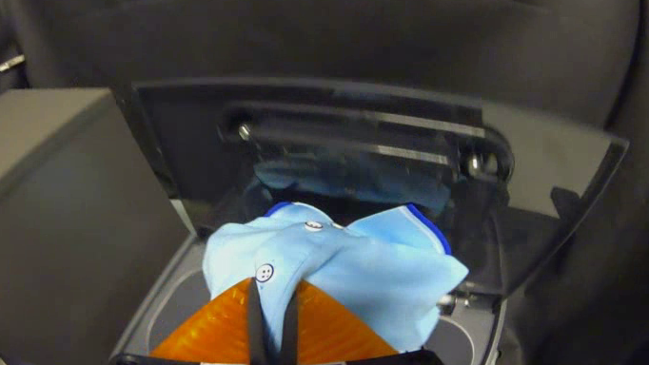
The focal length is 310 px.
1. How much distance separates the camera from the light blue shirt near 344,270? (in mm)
Depth: 148 millimetres.
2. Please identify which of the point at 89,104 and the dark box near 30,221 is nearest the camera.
That's the dark box near 30,221.
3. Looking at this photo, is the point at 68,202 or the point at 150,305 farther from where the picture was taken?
That's the point at 150,305.
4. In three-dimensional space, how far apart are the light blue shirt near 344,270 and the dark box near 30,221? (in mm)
Approximately 261 millimetres.
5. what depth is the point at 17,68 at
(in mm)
The depth is 623 millimetres.
